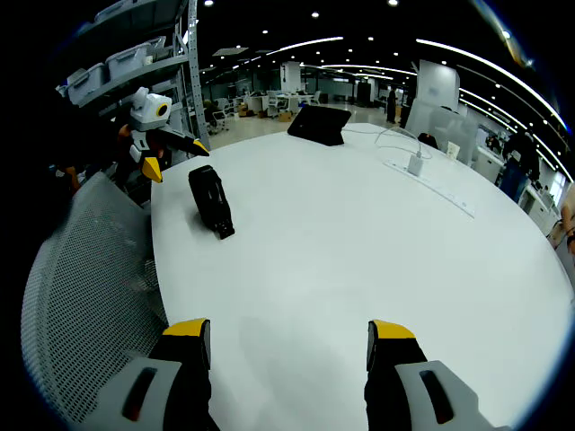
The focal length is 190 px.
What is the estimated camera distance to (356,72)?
384.5 centimetres

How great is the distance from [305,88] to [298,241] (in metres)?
5.645

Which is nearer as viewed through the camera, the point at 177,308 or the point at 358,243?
the point at 177,308

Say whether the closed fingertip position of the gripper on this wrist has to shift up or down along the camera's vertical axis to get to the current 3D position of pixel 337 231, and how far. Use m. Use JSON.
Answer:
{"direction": "up", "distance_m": 0.057}

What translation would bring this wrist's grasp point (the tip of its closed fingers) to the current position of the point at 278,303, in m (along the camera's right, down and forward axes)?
(-0.015, 0.017, 0.063)

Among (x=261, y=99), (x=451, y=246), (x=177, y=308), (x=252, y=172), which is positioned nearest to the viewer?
(x=177, y=308)

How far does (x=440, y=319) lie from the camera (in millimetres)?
151

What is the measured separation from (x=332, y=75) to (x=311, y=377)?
606.8 centimetres

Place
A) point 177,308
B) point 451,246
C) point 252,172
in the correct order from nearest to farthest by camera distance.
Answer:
point 177,308 < point 451,246 < point 252,172

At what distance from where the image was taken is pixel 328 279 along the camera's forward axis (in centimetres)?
20.7

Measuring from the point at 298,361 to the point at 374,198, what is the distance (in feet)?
0.932

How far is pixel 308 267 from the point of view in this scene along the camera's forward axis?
22.1 centimetres

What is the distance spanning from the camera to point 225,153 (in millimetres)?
528

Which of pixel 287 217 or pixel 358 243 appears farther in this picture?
pixel 287 217

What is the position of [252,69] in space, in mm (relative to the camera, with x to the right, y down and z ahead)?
(-1057, -4530, 3971)

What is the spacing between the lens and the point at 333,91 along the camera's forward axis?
4337mm

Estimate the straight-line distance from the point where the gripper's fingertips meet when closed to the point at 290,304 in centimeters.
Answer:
6.4

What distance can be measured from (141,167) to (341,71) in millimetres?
5978

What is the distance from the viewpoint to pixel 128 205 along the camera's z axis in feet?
0.956

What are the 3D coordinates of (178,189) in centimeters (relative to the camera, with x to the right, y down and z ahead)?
(-25.9, -8.9, 38.7)

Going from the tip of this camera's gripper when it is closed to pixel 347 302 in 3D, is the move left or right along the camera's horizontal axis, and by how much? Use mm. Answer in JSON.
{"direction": "right", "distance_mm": 58}

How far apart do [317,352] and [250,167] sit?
0.387 metres

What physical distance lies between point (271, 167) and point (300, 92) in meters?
4.679

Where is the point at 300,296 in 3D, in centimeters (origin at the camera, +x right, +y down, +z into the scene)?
(1.2, 7.3, 19.3)

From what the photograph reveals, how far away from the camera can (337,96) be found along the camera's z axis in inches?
171.99

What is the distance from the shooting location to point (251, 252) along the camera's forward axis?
0.238 meters

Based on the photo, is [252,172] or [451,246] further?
[252,172]
